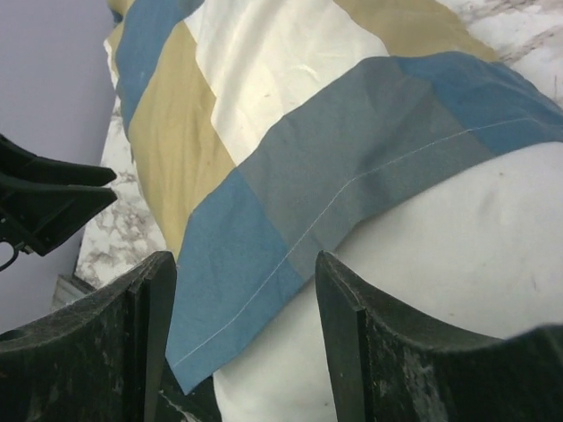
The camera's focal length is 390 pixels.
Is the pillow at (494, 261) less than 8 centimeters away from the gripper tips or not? no
